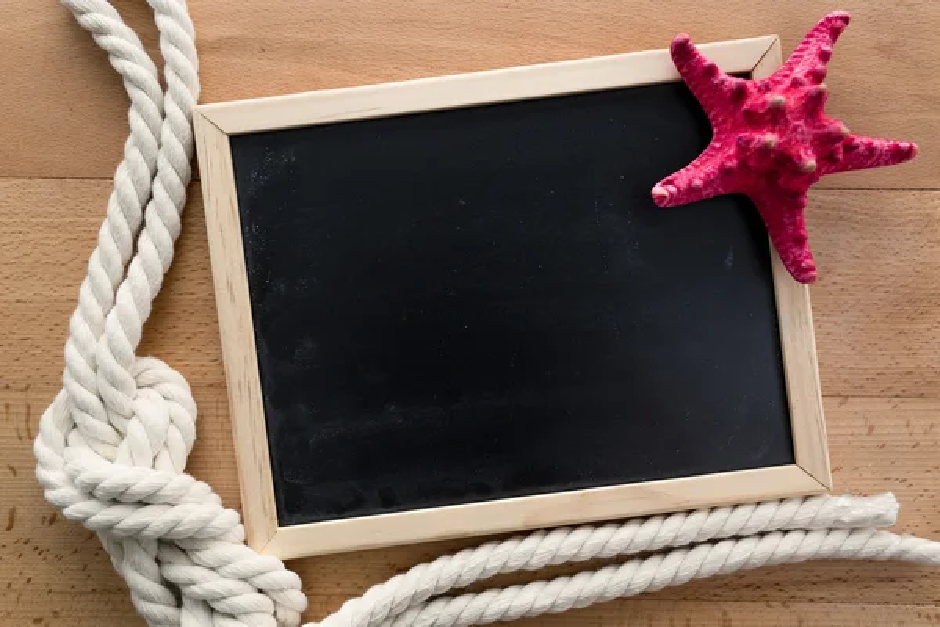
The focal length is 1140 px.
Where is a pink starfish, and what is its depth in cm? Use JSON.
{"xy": [774, 140], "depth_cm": 43.6}
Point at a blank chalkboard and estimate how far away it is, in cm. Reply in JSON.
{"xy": [502, 308], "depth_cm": 46.8}
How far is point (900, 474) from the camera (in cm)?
48.9
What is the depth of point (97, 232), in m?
0.49
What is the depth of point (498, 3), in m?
0.48
